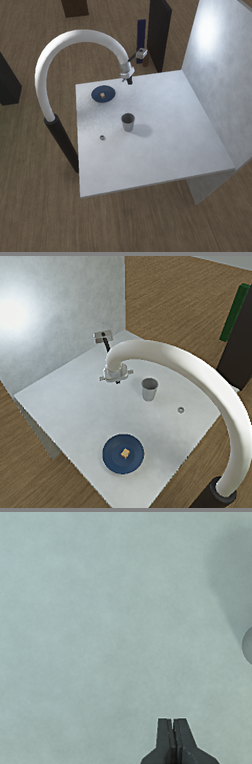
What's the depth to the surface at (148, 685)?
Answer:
The surface at (148, 685) has a depth from the camera of 15.0 inches.
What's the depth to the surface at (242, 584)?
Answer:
The surface at (242, 584) has a depth from the camera of 15.5 inches.
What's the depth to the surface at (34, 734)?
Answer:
The surface at (34, 734) has a depth from the camera of 14.6 inches.
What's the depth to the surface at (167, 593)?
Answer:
The surface at (167, 593) has a depth from the camera of 15.2 inches.
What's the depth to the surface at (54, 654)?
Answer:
The surface at (54, 654) has a depth from the camera of 14.8 inches.
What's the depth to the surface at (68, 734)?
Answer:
The surface at (68, 734) has a depth from the camera of 14.6 inches.
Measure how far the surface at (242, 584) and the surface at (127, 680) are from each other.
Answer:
Measured point to point, the surface at (242, 584) and the surface at (127, 680) are 7.1 inches apart.
